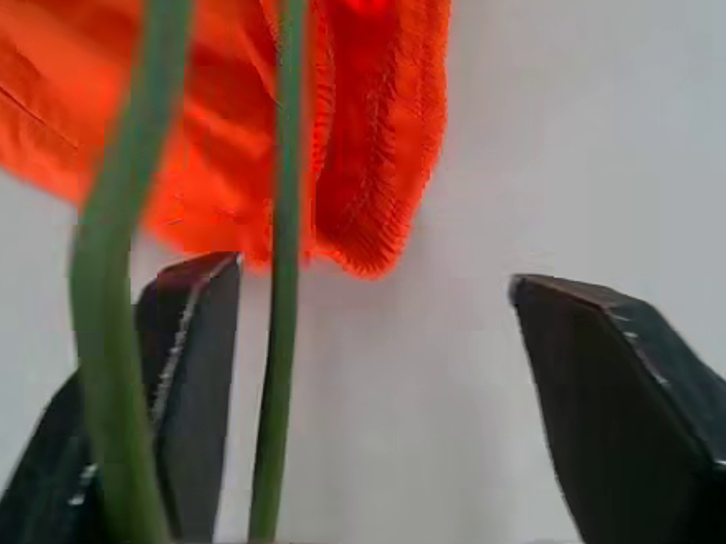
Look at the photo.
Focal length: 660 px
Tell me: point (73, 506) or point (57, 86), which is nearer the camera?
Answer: Point (73, 506)
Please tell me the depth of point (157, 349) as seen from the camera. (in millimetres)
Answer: 66 mm
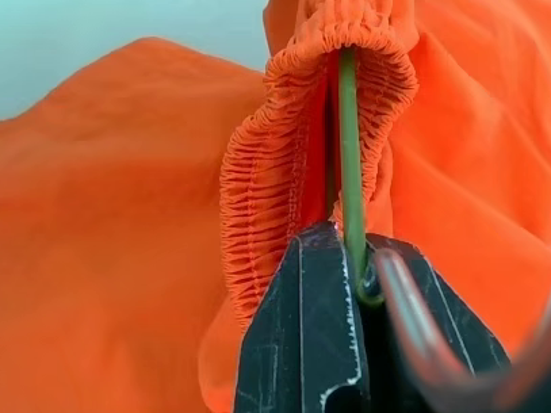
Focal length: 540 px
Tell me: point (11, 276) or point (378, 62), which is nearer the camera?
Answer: Point (378, 62)
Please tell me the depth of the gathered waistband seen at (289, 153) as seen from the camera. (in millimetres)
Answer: 111 mm
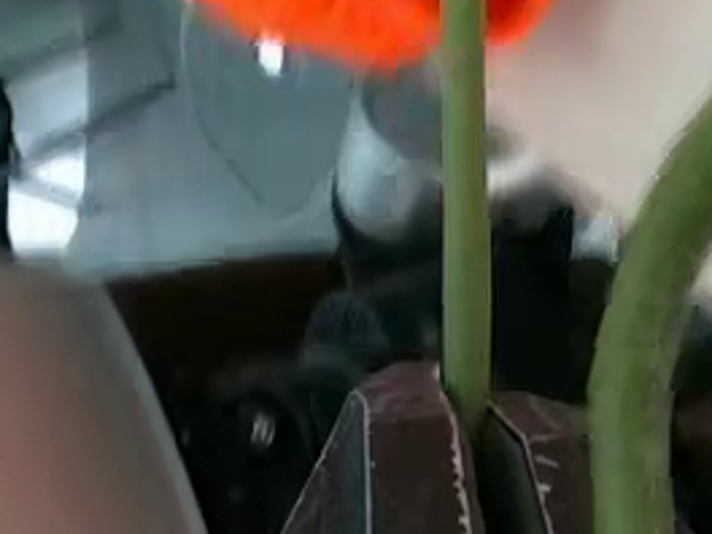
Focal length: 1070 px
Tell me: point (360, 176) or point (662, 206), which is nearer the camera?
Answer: Point (662, 206)
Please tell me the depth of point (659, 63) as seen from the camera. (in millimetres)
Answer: 175 mm
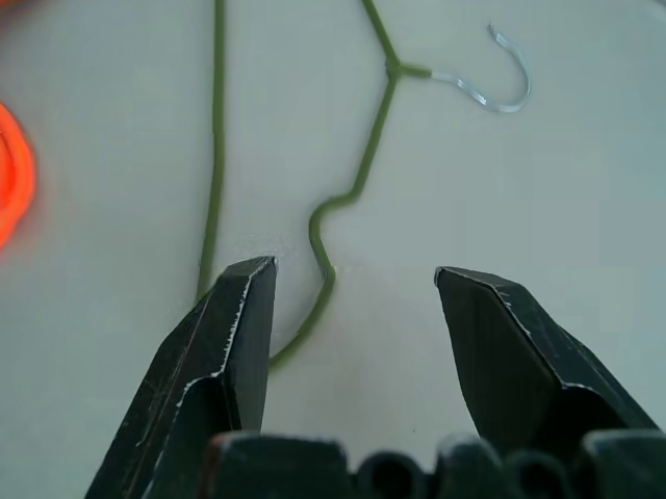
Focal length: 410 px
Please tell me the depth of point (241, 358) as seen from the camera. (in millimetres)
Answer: 66 mm
